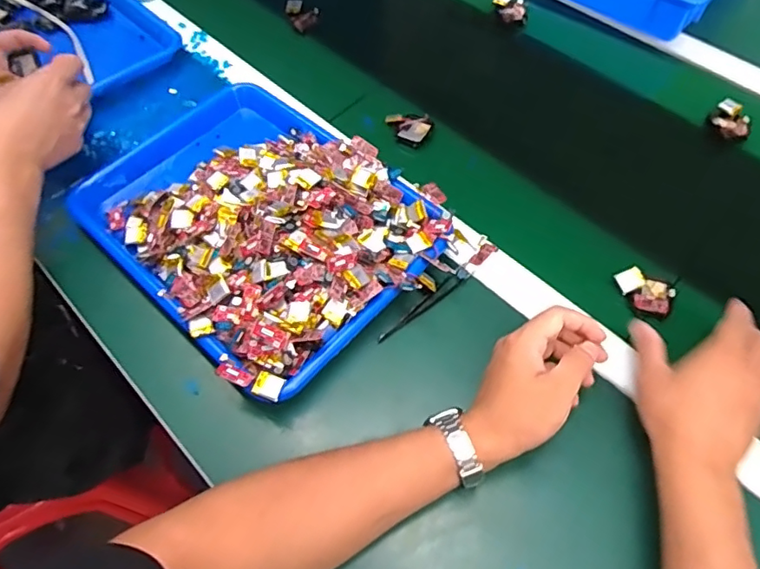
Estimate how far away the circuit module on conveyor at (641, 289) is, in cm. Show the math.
Opposite edges: (613, 277), (672, 308)
Physical size ≈ 6.2 cm
Size in pixels = sqrt((672 - 613)^2 + (308 - 277)^2) = 67 px
Focal length ≈ 550 px
Depth = focal length * physical size / size in pixels = 550 * 6.2 / 67 = 50.9 cm
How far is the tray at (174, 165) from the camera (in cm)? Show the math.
Opposite edges: (159, 133), (356, 337)
Physical size ≈ 28.4 cm
Size in pixels = sqrt((356 - 159)^2 + (337 - 133)^2) = 284 px
Depth = focal length * physical size / size in pixels = 550 * 28.4 / 284 = 55.0 cm
